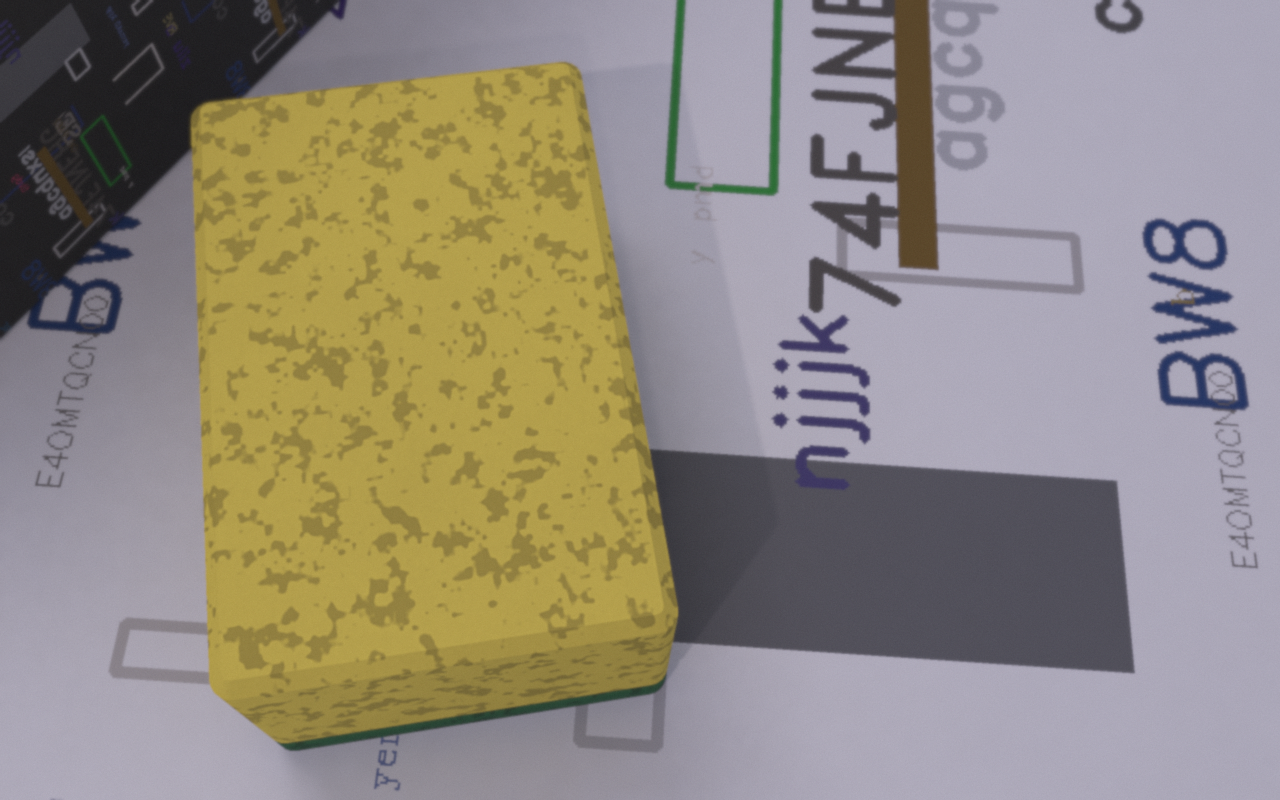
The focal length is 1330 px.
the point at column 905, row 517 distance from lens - 221 millimeters.
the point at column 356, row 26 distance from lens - 260 millimeters.
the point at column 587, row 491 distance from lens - 178 millimeters.
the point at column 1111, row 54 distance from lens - 262 millimeters.
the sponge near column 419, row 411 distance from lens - 182 millimeters.
